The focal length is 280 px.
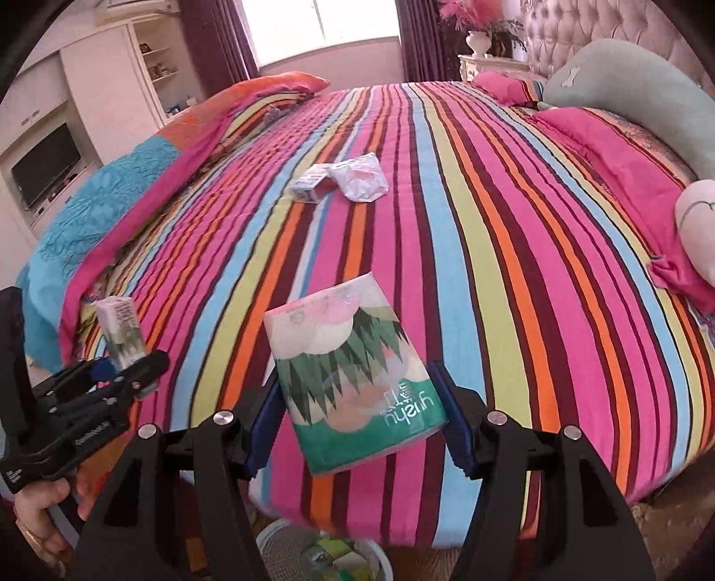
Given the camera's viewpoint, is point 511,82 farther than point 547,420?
Yes

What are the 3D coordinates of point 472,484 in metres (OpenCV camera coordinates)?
(0.080, 0.136, 0.149)

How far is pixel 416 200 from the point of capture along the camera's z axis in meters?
0.356

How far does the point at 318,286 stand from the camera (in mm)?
290

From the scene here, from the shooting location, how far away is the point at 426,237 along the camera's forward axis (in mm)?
306

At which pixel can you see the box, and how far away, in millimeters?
[313,183], 378 millimeters

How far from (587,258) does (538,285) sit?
94 mm

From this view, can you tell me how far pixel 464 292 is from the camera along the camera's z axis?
0.249 m

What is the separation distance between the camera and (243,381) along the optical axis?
23.3cm

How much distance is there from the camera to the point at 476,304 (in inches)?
9.40

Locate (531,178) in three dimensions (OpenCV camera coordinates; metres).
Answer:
(0.283, -0.192, 0.359)

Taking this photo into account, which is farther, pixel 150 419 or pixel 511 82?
pixel 511 82

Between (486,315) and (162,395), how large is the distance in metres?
0.356

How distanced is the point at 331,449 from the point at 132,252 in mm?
700

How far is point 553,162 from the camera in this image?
15.32 inches

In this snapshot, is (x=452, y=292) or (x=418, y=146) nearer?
(x=452, y=292)

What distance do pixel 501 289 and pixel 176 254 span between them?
0.501 m

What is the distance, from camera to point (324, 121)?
29.06 inches
